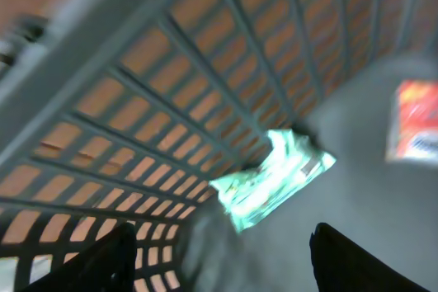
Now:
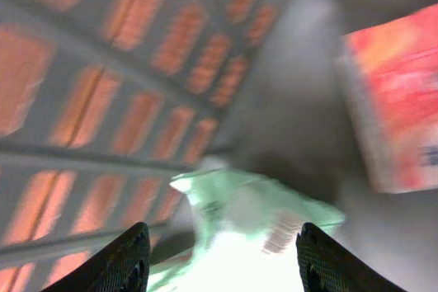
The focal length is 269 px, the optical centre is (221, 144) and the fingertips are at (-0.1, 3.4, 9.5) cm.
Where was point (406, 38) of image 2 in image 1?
[428, 89]
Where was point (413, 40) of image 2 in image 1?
[431, 91]
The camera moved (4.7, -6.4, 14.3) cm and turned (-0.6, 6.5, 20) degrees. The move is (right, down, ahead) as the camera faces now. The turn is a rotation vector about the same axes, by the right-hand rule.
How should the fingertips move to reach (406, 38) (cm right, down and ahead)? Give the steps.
Same point in image 1: (428, 89)
Lens distortion: small
With the camera's turn undone = (428, 89) rotated by (0.6, -6.5, -20) degrees = (356, 32)
Disparity in x = 356 - 406 = -50 px
Pixels from centre = 356 - 221 = 135 px
Depth = (focal length · move right - pixels from centre · move ahead) / disparity = (269 · 4.7 - 135 · 14.3) / (-50) = (1264.3 - 1930.5) / (-50) = -666.2 / (-50) = 13.3 cm
Right of the camera = (x - centre x) · depth / focal length = (406 - 221) · 13.3 / 269 = 9.1 cm
Down from the camera = (y - centre y) · depth / focal length = (38 - 144) · 13.3 / 269 = -5.2 cm
From the fingertips = (right, down, depth) - fingertips = (9.1, -5.2, 13.3) - (-0.1, 3.4, 9.5) = (9.2, -8.6, 3.8) cm
Is that point where the fingertips would close? no
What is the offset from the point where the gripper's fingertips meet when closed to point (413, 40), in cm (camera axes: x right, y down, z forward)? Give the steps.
Same point in image 1: (431, 91)
Lens distortion: small
With the camera's turn undone = (431, 91) rotated by (0.6, -6.5, -20) degrees = (359, 33)
Disparity in x = 359 - 413 = -54 px
Pixels from centre = 359 - 221 = 138 px
Depth = (focal length · move right - pixels from centre · move ahead) / disparity = (269 · 4.7 - 138 · 14.3) / (-54) = (1264.3 - 1973.4) / (-54) = -709.1 / (-54) = 13.1 cm
Right of the camera ≈ 9.5 cm
Down from the camera ≈ -5.1 cm
From the fingertips = (right, down, depth) - fingertips = (9.5, -5.1, 13.1) - (-0.1, 3.4, 9.5) = (9.6, -8.5, 3.6) cm
Is that point where the fingertips would close? no
